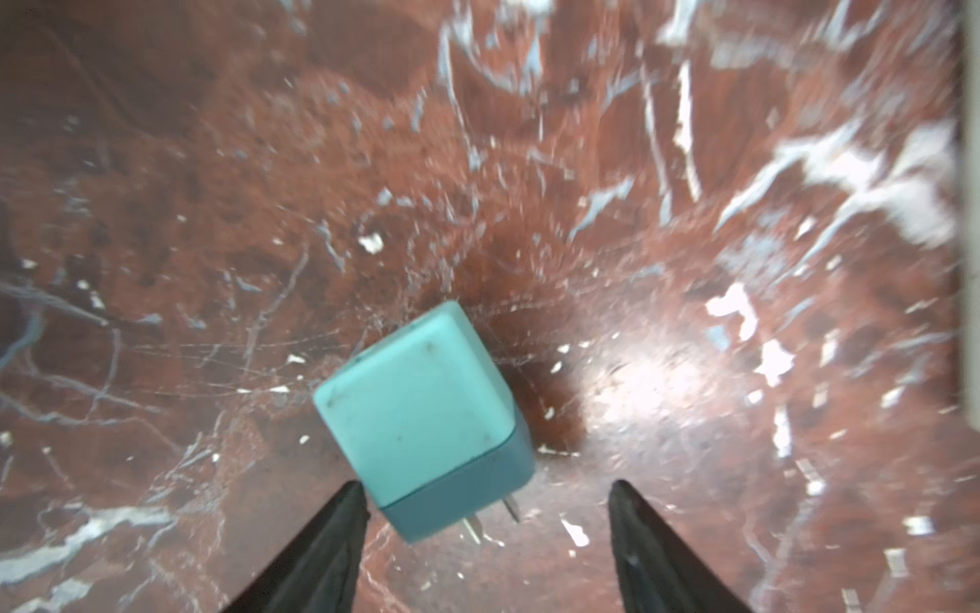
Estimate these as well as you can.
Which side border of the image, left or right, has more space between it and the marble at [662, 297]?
Left.
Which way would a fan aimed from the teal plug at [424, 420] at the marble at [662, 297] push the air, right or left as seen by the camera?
Right.
